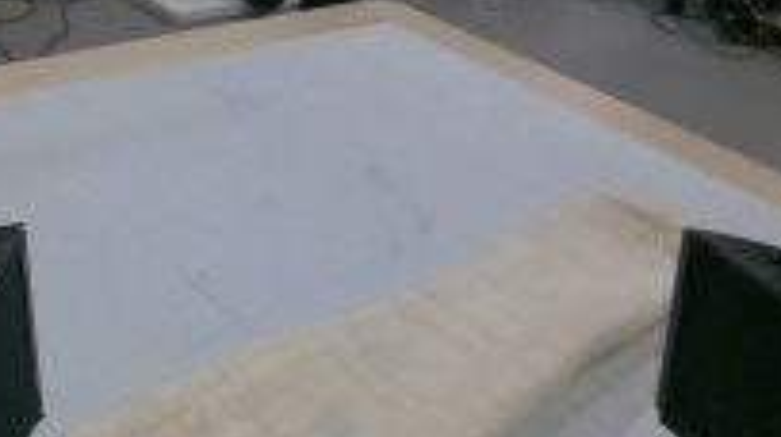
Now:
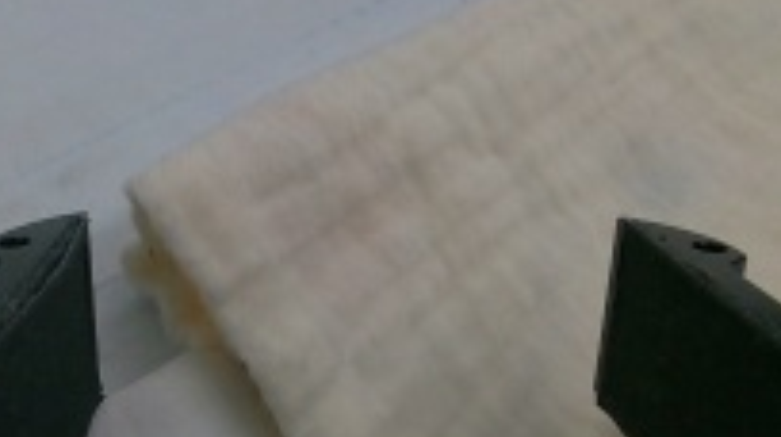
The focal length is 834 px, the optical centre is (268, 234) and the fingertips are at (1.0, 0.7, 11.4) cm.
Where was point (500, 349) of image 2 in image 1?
out of view
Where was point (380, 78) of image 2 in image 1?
[187, 384]
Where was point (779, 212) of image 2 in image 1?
out of view
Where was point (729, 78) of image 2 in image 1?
[384, 374]
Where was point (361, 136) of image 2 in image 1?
[176, 413]
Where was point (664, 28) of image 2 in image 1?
[347, 350]
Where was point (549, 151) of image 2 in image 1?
[279, 416]
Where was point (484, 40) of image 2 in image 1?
[244, 362]
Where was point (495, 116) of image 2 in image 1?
[249, 400]
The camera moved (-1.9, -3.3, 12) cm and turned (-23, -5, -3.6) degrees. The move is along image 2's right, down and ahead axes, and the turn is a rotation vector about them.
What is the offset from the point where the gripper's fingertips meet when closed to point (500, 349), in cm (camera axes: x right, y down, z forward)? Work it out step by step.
Match in image 1: out of view, so can't triangulate
Depth by eye ≈ 10.3 cm
Right of the camera = (x - centre x) × depth / focal length = (500 - 268) × 10.3 / 834 = 2.9 cm
Down from the camera = (y - centre y) × depth / focal length = (349 - 234) × 10.3 / 834 = 1.4 cm
Offset = (right, down, depth) - fingertips = (2.9, 1.4, 10.3) - (1.0, 0.7, 11.4) = (1.9, 0.7, -1.1) cm
Between the fingers? yes
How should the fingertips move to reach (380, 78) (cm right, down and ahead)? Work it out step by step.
Match in image 1: (187, 384)
Lens distortion: small
Corrected for the turn = (187, 384) rotated by (23, 5, 3.6) degrees = (262, 41)
Parallax in x = 262 - 380 = -118 px
Pixels from centre = 262 - 268 = -6 px
Depth = (focal length × move right - pixels from centre × move ahead) / parallax = (834 × (-1.9) - (-6) × 12) / (-118) = (-1584.6 - (-72)) / (-118) = -1512.6 / (-118) = 12.8 cm
Right of the camera = (x - centre x) × depth / focal length = (380 - 268) × 12.8 / 834 = 1.7 cm
Down from the camera = (y - centre y) × depth / focal length = (78 - 234) × 12.8 / 834 = -2.4 cm
Offset = (right, down, depth) - fingertips = (1.7, -2.4, 12.8) - (1.0, 0.7, 11.4) = (0.7, -3.1, 1.4) cm
Between the fingers? no
